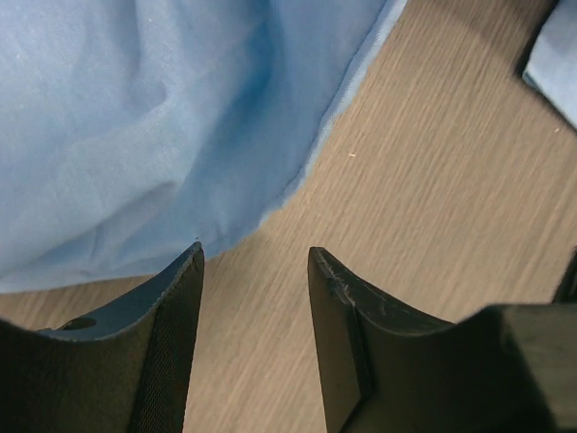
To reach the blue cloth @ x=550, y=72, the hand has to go right.
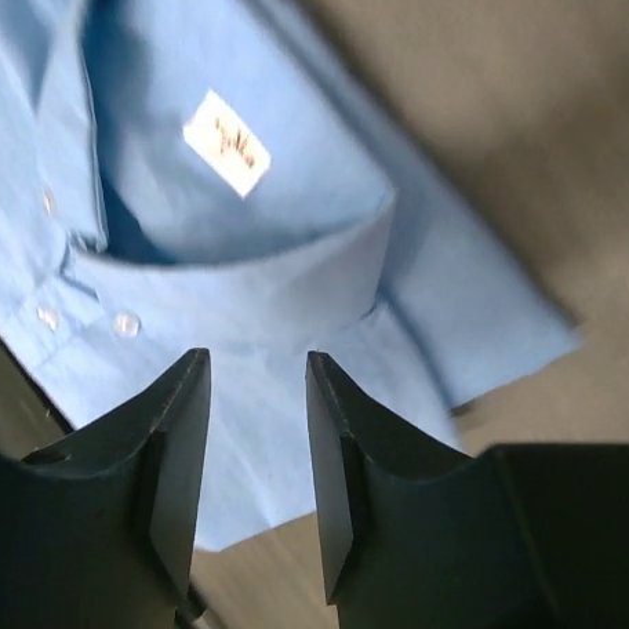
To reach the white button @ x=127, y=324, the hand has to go left.
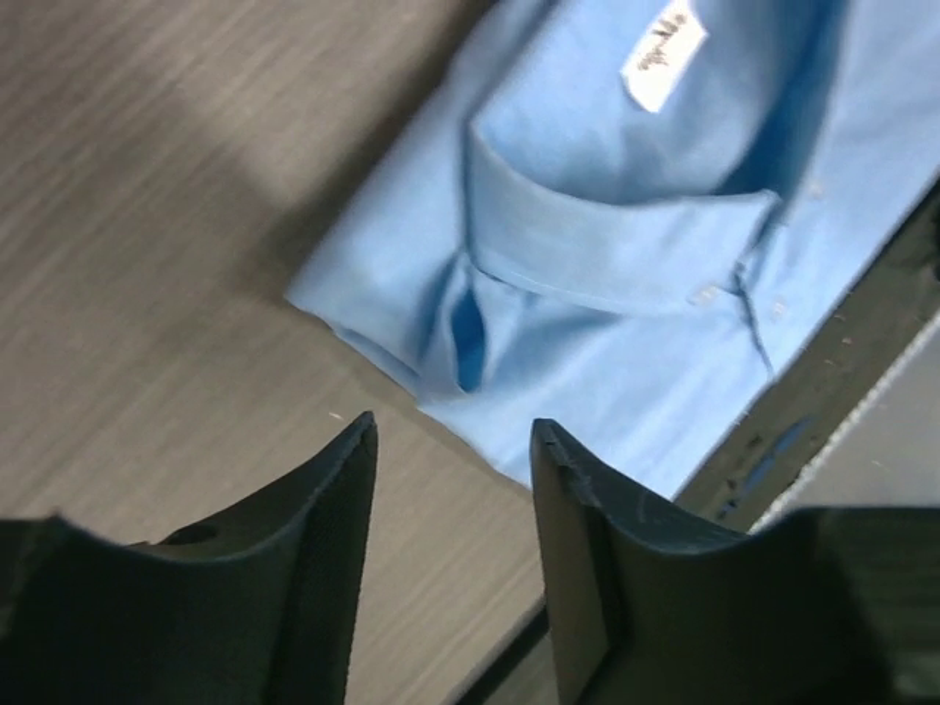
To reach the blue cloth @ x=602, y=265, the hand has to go right.
